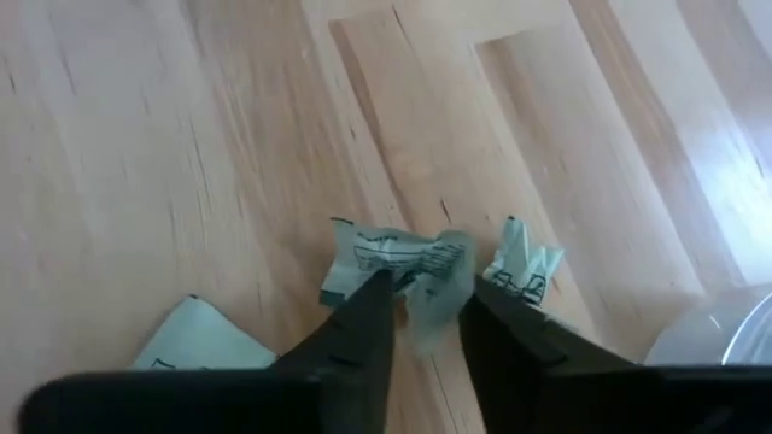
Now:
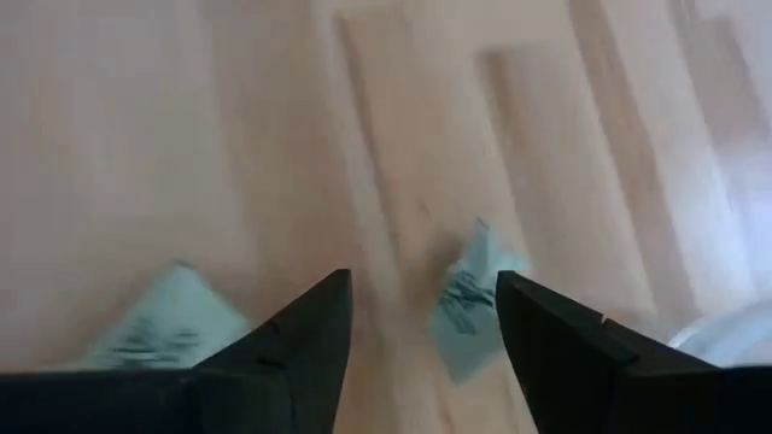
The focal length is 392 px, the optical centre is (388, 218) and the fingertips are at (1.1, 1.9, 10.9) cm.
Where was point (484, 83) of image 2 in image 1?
[490, 74]
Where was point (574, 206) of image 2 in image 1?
[602, 192]
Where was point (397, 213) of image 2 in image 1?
[418, 220]
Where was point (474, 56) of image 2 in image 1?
[477, 47]
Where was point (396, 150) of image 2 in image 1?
[409, 153]
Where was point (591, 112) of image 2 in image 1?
[604, 91]
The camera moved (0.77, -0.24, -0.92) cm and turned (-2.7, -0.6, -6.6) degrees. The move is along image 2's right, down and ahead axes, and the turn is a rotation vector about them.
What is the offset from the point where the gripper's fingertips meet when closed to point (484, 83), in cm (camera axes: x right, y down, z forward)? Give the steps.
Match in image 1: (490, 74)
Lens distortion: small
Without the rotation = (490, 74) rotated by (2.7, 0.6, 6.6) degrees = (514, 66)
Disparity in x = 514 - 484 = 30 px
Pixels from centre = 514 - 388 = 126 px
Depth = (focal length * move right - pixels from centre * move ahead) / disparity = (392 * 0.77 - 126 * (-0.92)) / 30 = (301.84 - (-115.92)) / 30 = 417.76 / 30 = 13.9 cm
Right of the camera = (x - centre x) * depth / focal length = (484 - 388) * 13.9 / 392 = 3.4 cm
Down from the camera = (y - centre y) * depth / focal length = (83 - 218) * 13.9 / 392 = -4.8 cm
Offset = (right, down, depth) - fingertips = (3.4, -4.8, 13.9) - (1.1, 1.9, 10.9) = (2.3, -6.7, 3.0) cm
Between the fingers? no
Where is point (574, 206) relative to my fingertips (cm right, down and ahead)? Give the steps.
Match in image 1: (602, 192)
Lens distortion: small
Without the rotation = (602, 192) rotated by (2.7, 0.6, 6.6) degrees = (611, 198)
Disparity in x = 611 - 574 = 37 px
Pixels from centre = 611 - 388 = 223 px
Depth = (focal length * move right - pixels from centre * move ahead) / disparity = (392 * 0.77 - 223 * (-0.92)) / 37 = (301.84 - (-205.16)) / 37 = 507 / 37 = 13.7 cm
Right of the camera = (x - centre x) * depth / focal length = (574 - 388) * 13.7 / 392 = 6.5 cm
Down from the camera = (y - centre y) * depth / focal length = (206 - 218) * 13.7 / 392 = -0.4 cm
Offset = (right, down, depth) - fingertips = (6.5, -0.4, 13.7) - (1.1, 1.9, 10.9) = (5.4, -2.3, 2.8) cm
Between the fingers? no
